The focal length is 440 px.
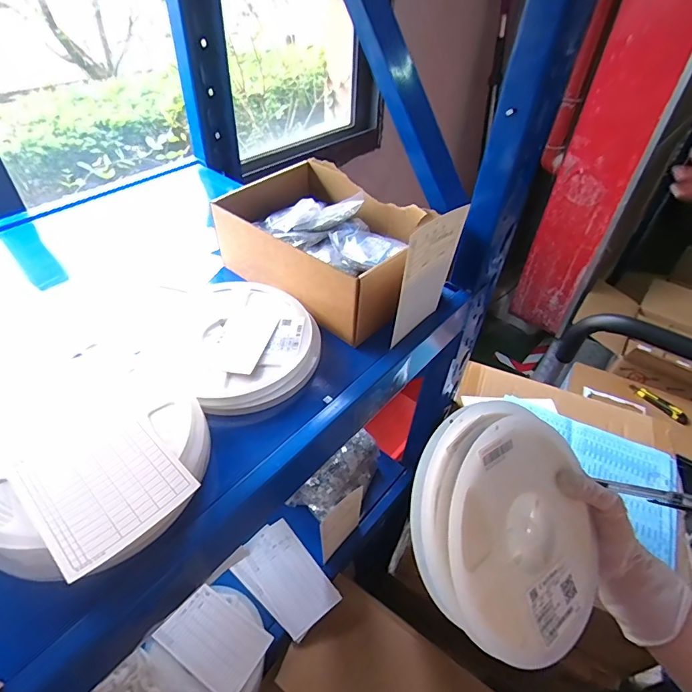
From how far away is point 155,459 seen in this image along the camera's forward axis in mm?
341

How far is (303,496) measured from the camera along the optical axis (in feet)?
2.684

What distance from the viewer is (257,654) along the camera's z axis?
0.647 m

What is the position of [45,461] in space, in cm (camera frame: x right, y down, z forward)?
(-23.0, 8.9, 33.6)

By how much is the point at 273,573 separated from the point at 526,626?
1.726ft

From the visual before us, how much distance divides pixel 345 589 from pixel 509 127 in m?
0.721

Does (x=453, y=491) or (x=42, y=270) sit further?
(x=42, y=270)

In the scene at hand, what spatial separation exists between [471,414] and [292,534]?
1.836 ft

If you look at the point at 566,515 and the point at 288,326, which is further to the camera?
the point at 288,326

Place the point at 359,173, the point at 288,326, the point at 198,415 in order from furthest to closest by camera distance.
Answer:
the point at 359,173, the point at 288,326, the point at 198,415

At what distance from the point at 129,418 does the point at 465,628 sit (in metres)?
0.300

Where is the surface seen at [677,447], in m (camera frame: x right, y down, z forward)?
(1.098, 0.337, 1.454)

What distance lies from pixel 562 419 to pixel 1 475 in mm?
815

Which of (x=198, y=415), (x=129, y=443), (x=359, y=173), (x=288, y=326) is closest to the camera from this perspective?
(x=129, y=443)

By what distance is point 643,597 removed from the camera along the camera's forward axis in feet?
1.192

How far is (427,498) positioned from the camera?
312mm

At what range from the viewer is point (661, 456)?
0.760 meters

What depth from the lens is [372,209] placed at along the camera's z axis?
2.003 ft

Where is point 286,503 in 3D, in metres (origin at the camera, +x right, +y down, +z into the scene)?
(-0.113, 0.301, 0.838)

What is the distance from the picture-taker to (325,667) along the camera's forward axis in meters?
0.656

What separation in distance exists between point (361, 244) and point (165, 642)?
0.646 metres

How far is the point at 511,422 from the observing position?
35.5cm

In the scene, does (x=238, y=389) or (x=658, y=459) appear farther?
(x=658, y=459)
